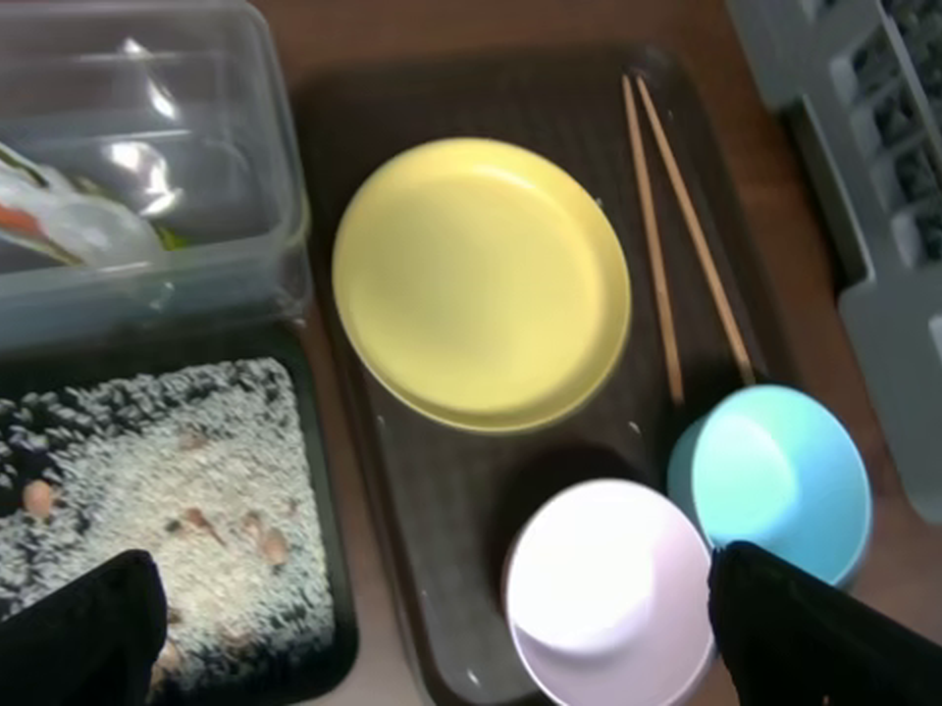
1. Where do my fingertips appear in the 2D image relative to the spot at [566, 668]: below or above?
above
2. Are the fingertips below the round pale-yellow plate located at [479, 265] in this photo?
yes
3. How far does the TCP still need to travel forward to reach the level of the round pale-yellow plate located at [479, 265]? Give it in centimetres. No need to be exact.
32
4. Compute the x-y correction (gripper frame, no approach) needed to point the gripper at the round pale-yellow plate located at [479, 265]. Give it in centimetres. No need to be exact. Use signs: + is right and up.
(3, -6)
